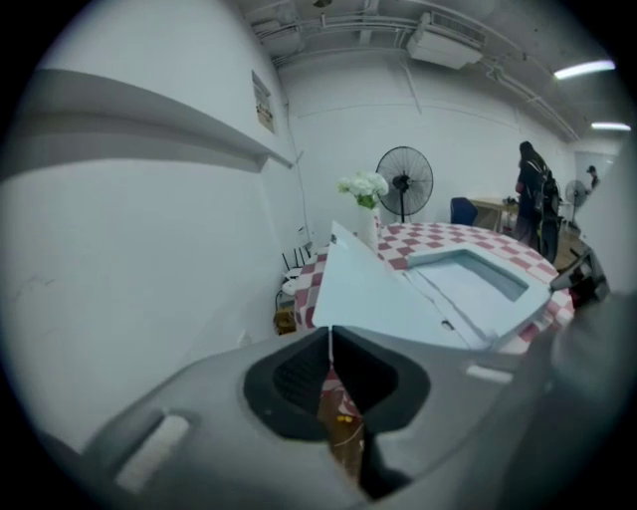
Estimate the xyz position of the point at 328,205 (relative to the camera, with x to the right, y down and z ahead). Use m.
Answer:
(0.042, -0.600, 1.857)

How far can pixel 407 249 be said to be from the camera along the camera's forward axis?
0.561m

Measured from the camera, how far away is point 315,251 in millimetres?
2074

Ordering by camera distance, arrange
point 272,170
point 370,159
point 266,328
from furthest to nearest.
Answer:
point 370,159, point 272,170, point 266,328

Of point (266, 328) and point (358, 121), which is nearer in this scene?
point (266, 328)

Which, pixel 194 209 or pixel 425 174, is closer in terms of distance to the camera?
pixel 194 209

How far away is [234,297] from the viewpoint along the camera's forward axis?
0.699 m

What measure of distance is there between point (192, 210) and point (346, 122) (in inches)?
74.51

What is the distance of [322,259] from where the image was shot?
625 mm

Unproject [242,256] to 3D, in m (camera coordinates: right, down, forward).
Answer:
(-0.493, 0.021, 0.823)

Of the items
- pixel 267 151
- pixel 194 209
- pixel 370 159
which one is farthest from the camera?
pixel 370 159

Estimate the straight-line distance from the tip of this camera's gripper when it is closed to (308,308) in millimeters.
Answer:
268

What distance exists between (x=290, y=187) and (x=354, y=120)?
116.6cm

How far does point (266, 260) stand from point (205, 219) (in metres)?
0.565

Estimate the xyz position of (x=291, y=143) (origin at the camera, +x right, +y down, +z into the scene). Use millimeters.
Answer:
(-417, -1317, 1559)

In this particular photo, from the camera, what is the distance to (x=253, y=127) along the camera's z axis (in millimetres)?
743

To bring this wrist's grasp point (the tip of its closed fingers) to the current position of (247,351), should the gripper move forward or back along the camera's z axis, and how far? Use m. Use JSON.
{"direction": "back", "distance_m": 0.042}

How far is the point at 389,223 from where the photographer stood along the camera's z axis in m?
1.871

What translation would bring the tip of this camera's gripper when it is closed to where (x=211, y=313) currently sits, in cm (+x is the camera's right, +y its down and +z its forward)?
(-50.4, 20.9, 42.5)

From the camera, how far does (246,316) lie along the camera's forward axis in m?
0.759

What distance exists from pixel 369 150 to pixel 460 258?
1.750 metres

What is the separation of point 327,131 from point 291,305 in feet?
6.326

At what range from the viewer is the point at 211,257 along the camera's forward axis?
0.593m

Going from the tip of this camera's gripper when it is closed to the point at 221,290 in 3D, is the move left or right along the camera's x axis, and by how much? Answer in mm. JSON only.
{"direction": "left", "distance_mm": 505}

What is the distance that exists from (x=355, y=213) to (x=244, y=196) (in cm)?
134.9

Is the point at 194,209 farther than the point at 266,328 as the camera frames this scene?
No

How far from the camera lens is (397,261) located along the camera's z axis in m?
0.491
